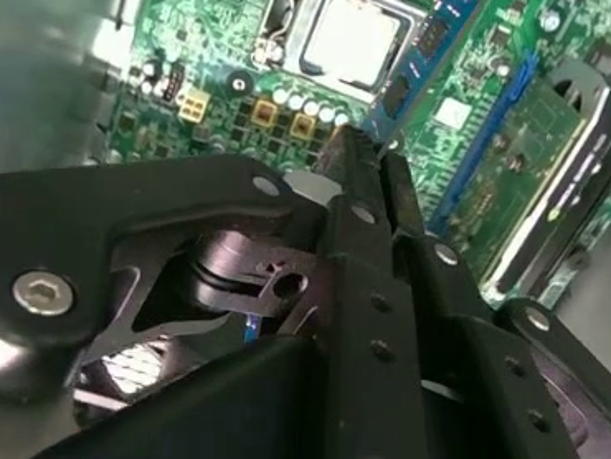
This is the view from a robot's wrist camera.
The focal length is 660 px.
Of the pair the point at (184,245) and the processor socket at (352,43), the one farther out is the processor socket at (352,43).
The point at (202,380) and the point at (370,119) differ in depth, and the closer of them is the point at (202,380).
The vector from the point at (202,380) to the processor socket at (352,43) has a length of 22.2cm.
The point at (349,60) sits 27.9cm from the camera.
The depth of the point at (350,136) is 16.7cm.
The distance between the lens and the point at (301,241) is 12.5cm.
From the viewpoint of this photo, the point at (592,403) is 10.7cm away.
